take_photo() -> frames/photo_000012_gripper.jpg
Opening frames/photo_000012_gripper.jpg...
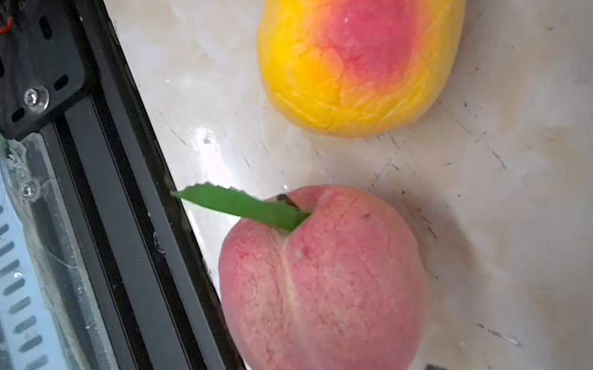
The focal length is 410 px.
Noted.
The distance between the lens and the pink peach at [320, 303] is thirteen centimetres.
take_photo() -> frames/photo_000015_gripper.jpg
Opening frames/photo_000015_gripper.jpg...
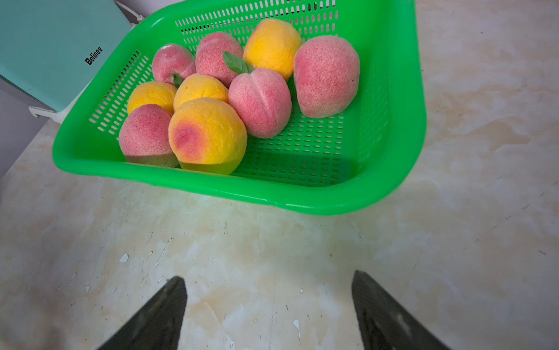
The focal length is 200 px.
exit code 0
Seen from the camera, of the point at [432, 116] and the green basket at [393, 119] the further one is the point at [432, 116].
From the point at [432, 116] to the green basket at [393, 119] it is thirteen centimetres.
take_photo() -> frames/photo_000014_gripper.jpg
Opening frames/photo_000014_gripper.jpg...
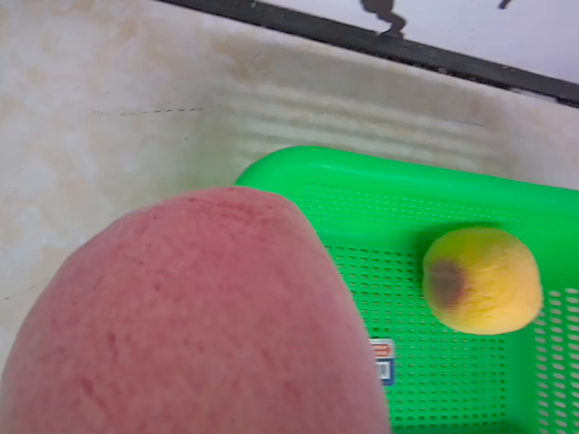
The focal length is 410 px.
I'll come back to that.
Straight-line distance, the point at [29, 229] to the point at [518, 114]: forty-four centimetres.
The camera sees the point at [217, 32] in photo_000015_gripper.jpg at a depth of twenty-seven centimetres.
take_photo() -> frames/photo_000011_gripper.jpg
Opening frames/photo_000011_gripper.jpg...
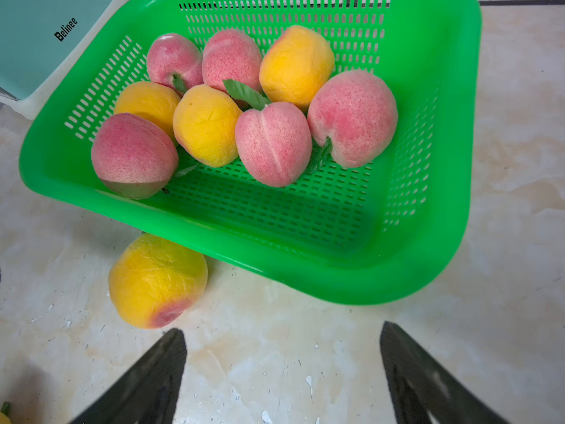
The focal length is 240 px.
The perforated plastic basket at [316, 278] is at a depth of fourteen centimetres.
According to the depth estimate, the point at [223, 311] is twenty-three centimetres from the camera.
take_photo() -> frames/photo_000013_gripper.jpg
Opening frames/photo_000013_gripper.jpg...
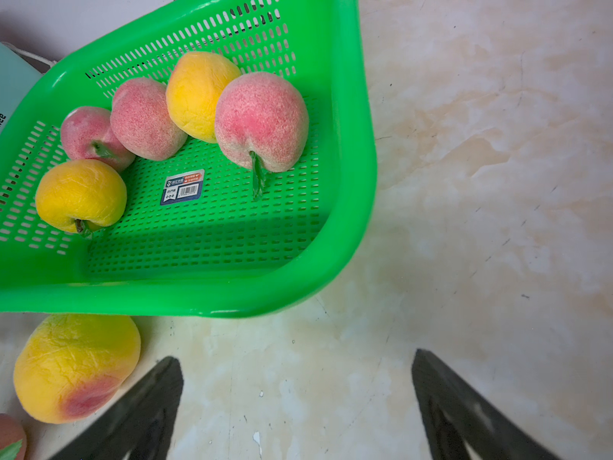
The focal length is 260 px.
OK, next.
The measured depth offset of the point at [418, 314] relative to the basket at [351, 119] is five centimetres.
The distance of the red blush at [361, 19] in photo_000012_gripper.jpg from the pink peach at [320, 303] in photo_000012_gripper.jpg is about eight centimetres.
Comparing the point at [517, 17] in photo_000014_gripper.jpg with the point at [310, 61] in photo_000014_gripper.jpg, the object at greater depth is the point at [517, 17] in photo_000014_gripper.jpg.
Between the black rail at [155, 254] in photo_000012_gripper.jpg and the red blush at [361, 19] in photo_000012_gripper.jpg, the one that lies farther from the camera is the black rail.
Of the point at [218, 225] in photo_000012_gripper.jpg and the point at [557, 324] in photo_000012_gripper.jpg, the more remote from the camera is the point at [218, 225] in photo_000012_gripper.jpg.
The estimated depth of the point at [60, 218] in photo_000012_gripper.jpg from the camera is twenty-three centimetres.
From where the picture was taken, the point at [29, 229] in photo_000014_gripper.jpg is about twenty-three centimetres away.
